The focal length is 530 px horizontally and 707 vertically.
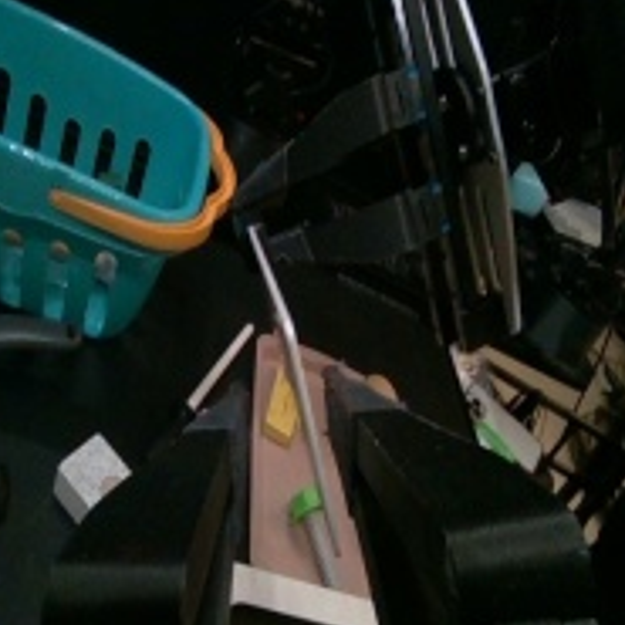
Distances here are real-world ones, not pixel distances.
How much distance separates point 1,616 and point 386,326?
0.482 metres

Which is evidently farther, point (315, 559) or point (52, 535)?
point (315, 559)

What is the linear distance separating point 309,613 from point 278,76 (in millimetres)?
438

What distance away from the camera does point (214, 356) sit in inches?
19.38

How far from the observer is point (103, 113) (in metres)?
0.484

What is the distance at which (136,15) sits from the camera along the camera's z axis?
0.636m

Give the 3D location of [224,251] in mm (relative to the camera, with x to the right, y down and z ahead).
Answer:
(-100, -52, 597)

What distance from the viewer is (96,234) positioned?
35.0 cm

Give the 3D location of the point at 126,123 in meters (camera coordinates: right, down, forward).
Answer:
(-0.175, -0.134, 0.489)

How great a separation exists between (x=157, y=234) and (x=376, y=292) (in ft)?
1.324

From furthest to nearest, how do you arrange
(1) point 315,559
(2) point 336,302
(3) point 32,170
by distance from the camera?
(2) point 336,302 → (1) point 315,559 → (3) point 32,170

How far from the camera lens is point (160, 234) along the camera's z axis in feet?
1.152

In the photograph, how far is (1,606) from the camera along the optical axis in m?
0.290

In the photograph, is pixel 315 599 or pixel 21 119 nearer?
pixel 315 599

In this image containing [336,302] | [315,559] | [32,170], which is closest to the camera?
[32,170]

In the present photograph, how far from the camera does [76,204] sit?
331 mm

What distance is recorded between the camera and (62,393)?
390mm

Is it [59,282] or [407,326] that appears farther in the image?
[407,326]

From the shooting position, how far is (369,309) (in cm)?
67.3

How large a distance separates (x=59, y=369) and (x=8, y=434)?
0.060 meters

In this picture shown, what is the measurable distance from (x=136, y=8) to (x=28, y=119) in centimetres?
21.6

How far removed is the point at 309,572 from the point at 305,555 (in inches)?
0.42

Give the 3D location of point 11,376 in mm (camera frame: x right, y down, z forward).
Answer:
(-223, 36, 377)
